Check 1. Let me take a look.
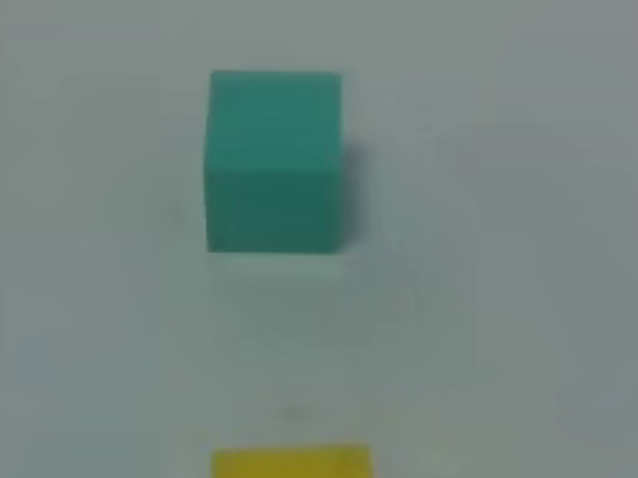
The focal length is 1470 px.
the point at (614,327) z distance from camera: 44.3 cm
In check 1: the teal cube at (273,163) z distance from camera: 43.5 cm
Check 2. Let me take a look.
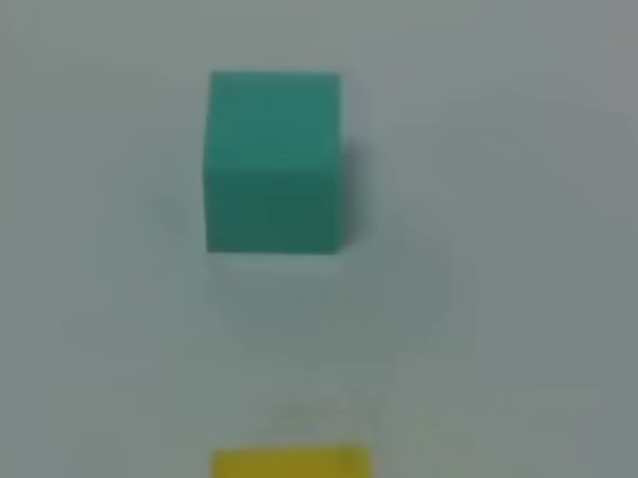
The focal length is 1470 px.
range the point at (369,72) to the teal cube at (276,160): 9.3 cm
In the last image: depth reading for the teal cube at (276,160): 43.6 cm
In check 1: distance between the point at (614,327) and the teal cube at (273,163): 11.0 cm
